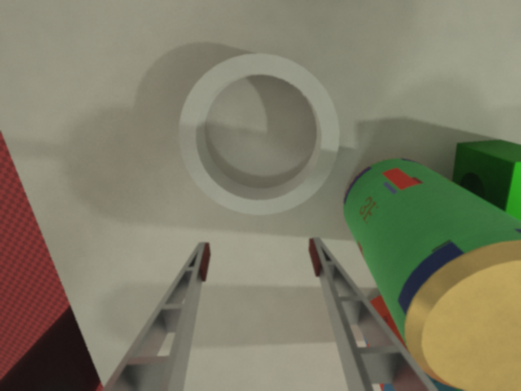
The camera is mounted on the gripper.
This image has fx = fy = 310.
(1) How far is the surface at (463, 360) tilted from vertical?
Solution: about 90 degrees
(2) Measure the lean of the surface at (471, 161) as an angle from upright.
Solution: about 0 degrees
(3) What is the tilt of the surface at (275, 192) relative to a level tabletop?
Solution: about 90 degrees
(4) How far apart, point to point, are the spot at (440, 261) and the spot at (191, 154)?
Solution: about 14.3cm
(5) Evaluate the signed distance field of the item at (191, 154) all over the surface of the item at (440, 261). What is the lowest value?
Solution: about 2.2cm
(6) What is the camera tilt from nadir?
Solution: about 20 degrees
